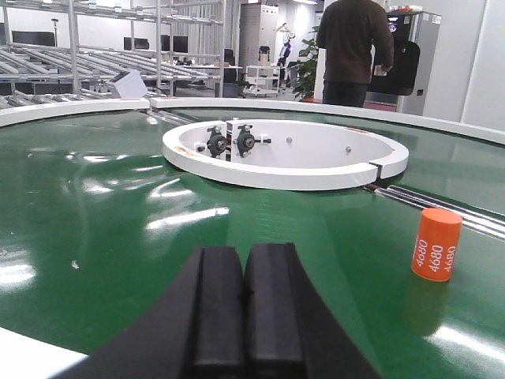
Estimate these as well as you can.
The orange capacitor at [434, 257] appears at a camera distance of 46.3 centimetres.
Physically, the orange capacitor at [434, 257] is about 8.6 centimetres in length.
